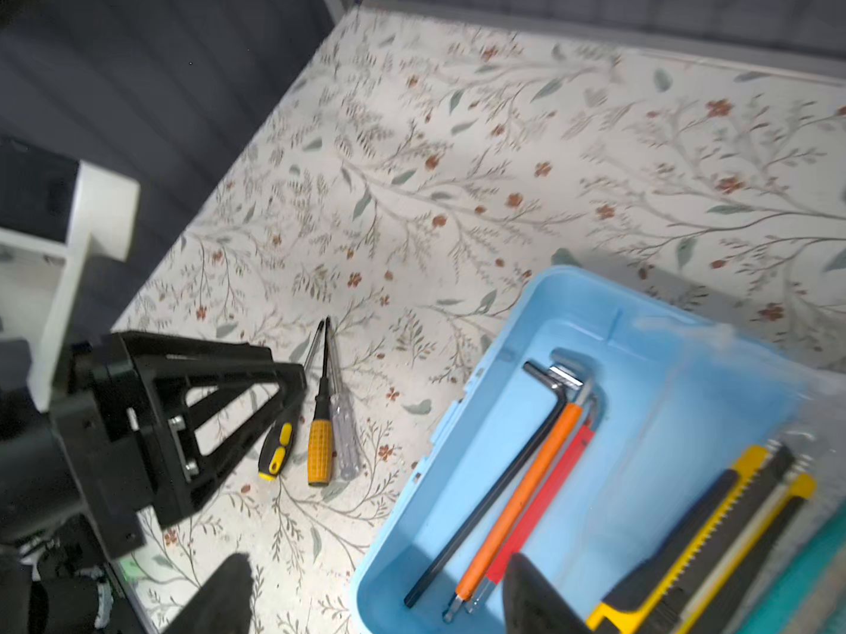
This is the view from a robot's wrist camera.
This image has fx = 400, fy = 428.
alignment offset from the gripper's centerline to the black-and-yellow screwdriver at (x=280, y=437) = 3 inches left and 6 inches down
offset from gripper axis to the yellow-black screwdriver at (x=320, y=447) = 2 inches left and 6 inches down
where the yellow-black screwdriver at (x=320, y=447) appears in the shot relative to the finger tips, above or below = above
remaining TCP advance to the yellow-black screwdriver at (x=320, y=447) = 9 inches
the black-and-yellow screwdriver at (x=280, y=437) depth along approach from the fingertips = 9 inches
